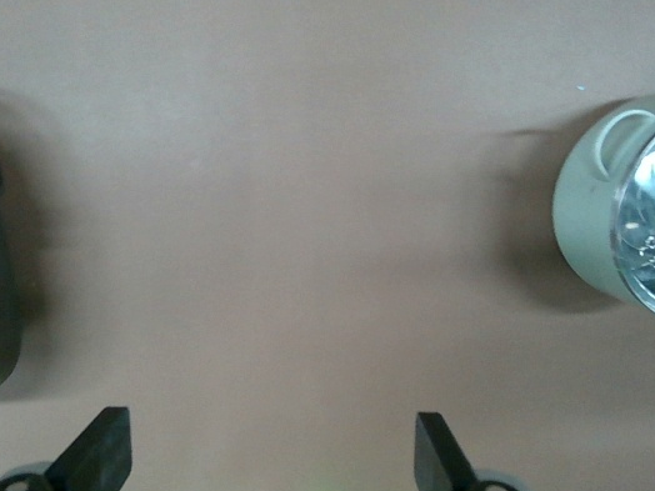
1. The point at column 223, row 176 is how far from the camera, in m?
0.595 m
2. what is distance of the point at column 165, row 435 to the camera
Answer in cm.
66.9 cm
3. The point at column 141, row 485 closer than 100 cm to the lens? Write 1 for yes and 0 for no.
1
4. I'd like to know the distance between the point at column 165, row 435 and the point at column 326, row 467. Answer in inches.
9.3 in
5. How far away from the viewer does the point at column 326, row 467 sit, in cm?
69.1 cm
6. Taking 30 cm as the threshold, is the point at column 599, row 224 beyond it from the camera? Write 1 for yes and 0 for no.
1
